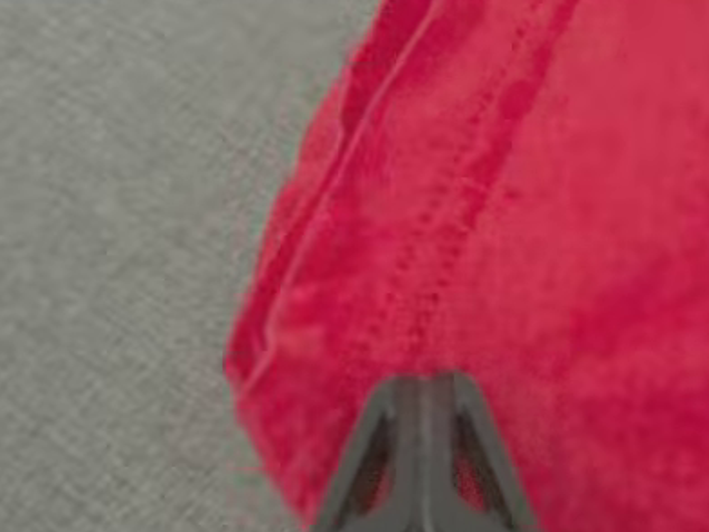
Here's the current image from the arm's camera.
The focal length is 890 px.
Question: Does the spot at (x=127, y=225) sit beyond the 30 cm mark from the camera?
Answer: No.

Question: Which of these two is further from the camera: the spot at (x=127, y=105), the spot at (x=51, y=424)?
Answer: spot at (x=127, y=105)

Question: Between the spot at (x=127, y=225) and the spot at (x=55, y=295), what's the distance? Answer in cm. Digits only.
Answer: 1.7

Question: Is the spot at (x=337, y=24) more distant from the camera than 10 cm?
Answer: Yes.

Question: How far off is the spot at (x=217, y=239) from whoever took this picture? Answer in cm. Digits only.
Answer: 15.8

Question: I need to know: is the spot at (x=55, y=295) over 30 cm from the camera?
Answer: No.

